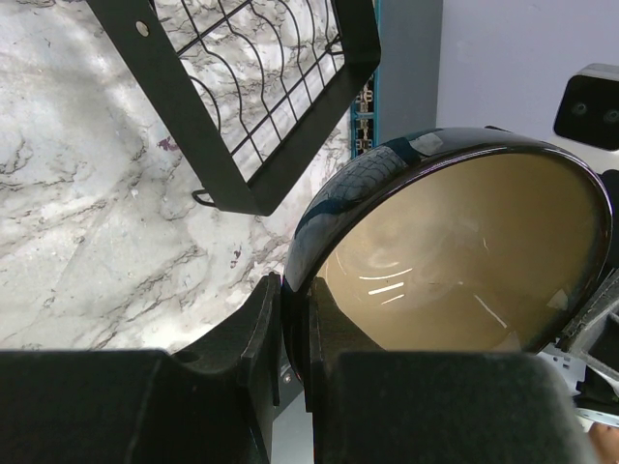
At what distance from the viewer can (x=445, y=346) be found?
0.187 m

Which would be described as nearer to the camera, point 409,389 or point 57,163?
point 409,389

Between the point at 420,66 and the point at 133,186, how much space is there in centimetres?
54.8

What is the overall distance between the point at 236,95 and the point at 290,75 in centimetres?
9.2

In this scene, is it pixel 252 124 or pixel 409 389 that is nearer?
pixel 409 389

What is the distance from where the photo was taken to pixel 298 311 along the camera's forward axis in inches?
4.67

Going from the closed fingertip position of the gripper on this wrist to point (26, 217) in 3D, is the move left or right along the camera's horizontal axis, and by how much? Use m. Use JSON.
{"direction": "left", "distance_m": 0.169}

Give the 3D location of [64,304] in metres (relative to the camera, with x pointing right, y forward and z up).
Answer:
(-0.170, 0.257, -0.047)

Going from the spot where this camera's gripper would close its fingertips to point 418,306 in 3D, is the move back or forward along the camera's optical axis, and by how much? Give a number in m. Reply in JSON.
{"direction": "forward", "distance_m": 0.040}

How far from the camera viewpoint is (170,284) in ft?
1.081

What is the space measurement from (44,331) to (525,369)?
0.970 ft

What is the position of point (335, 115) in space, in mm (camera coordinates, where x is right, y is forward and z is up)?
(24, 412, 132)

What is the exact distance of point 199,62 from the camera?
321 mm

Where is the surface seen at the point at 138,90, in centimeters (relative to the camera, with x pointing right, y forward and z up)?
(-12.9, 27.9, 10.9)

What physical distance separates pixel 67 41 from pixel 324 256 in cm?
23.7

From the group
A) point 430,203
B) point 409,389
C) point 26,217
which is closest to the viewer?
point 409,389

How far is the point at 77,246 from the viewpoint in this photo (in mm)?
258

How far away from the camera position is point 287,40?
0.413m

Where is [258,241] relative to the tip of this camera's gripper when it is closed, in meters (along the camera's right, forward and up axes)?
(-0.053, 0.273, 0.014)

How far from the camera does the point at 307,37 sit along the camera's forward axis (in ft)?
1.448

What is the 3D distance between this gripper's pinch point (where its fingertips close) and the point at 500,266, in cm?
10.2

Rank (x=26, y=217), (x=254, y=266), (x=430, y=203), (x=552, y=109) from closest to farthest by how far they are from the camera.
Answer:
(x=430, y=203), (x=26, y=217), (x=254, y=266), (x=552, y=109)

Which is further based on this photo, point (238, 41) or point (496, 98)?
point (496, 98)

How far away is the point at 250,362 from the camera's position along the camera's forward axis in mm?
67

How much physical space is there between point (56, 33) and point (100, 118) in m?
0.053

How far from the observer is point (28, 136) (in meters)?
0.225

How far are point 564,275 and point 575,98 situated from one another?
5.13 inches
